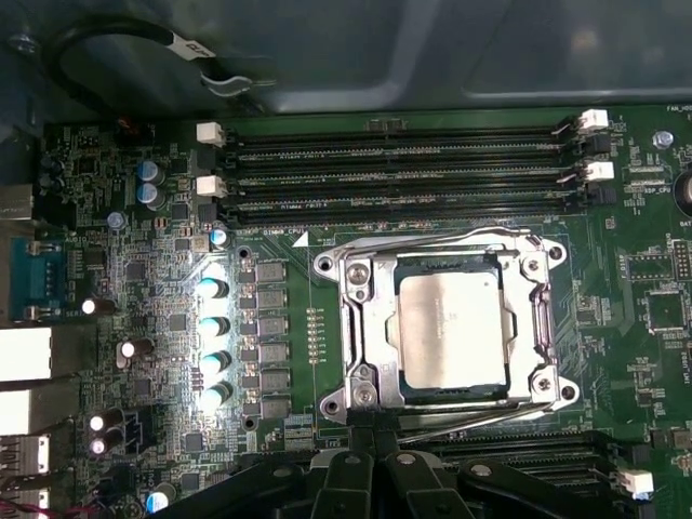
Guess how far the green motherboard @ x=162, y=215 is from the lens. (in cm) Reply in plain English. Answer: Along the camera's viewing axis, the green motherboard @ x=162, y=215 is 17.3 cm out.
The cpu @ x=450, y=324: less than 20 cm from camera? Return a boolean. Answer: true
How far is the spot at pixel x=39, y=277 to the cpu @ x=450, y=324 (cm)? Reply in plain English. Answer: The 3D distance between the spot at pixel x=39, y=277 and the cpu @ x=450, y=324 comes to 15.8 cm.
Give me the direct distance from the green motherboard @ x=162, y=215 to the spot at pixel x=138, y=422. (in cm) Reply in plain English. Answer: Measured point to point, the green motherboard @ x=162, y=215 and the spot at pixel x=138, y=422 are 8.0 cm apart.
